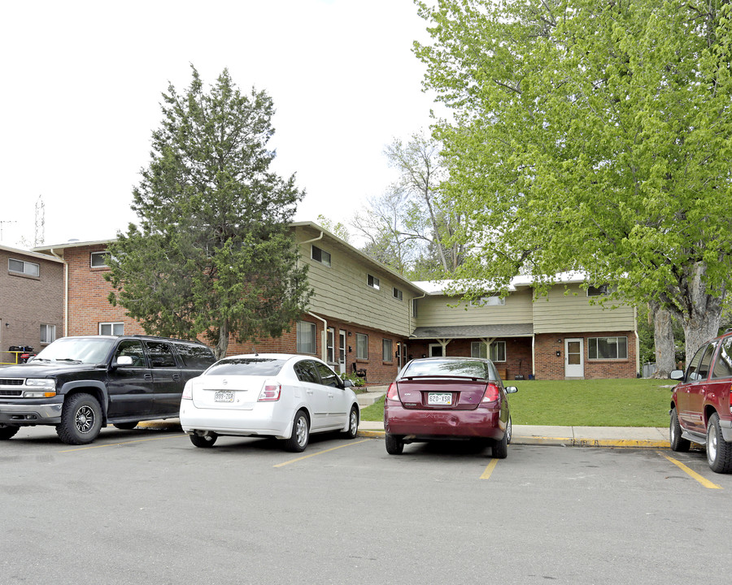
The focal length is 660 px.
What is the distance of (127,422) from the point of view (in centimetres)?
1193

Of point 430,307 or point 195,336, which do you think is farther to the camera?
point 430,307

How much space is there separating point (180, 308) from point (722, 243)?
1322 centimetres

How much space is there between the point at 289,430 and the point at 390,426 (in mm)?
1552

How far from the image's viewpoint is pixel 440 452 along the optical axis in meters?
10.8

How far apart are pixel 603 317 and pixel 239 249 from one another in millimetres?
22266

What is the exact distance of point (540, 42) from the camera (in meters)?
16.7

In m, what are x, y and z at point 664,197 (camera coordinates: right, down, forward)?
(5.81, -1.86, 12.92)

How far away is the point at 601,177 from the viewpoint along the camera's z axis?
1434 cm

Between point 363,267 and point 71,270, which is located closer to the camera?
point 71,270

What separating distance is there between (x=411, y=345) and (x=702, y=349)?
30146 millimetres

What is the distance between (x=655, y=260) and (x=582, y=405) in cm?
541

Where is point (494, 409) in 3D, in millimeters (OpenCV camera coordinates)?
(1830, 1668, 9406)

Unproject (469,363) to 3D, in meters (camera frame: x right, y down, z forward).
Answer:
(1.66, 1.14, 10.63)

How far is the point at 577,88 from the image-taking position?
1545 cm

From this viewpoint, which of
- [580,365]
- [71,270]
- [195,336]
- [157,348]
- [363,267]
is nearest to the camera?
[157,348]

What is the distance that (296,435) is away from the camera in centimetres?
1033

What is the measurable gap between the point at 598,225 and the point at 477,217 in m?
5.73

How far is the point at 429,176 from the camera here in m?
47.6

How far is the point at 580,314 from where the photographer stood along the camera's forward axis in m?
34.3

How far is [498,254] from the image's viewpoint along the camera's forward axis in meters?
20.2

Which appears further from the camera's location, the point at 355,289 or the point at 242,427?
the point at 355,289

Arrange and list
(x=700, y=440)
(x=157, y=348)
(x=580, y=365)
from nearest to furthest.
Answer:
(x=700, y=440)
(x=157, y=348)
(x=580, y=365)
